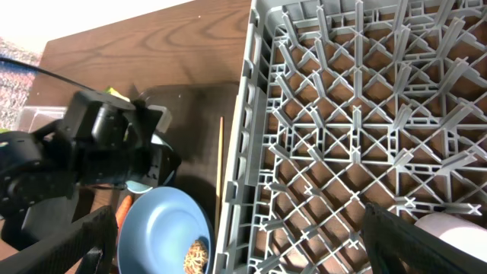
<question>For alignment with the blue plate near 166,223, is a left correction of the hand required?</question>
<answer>yes</answer>
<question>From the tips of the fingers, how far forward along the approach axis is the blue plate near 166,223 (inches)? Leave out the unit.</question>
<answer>11.6</answer>
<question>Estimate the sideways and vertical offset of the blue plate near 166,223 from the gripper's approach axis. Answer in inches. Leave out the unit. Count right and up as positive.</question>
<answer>(-5.8, -11.2)</answer>
